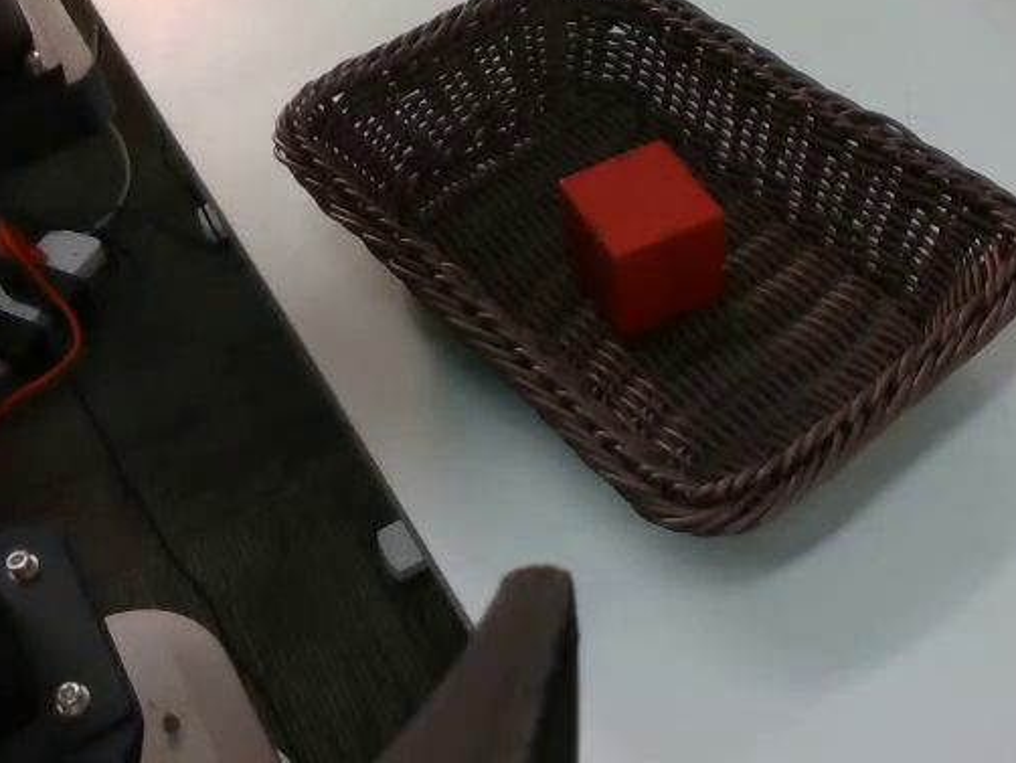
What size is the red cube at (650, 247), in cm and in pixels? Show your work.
True span ≈ 6.8 cm
Edge pixels: (613, 159), (679, 313)
Span in the image = √((679 − 613)² + (313 − 159)²) = 168 px
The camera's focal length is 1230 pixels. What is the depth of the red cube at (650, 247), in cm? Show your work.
Depth = focal length × true span ÷ span in the image = 1230 × 6.8 ÷ 168 = 49.8 cm
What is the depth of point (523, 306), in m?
0.522
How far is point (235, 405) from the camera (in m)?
1.492
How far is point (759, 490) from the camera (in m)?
0.392
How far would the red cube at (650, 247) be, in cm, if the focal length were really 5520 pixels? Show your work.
Depth = focal length × true span ÷ span in the image = 5520 × 6.8 ÷ 168 = 223.4 cm
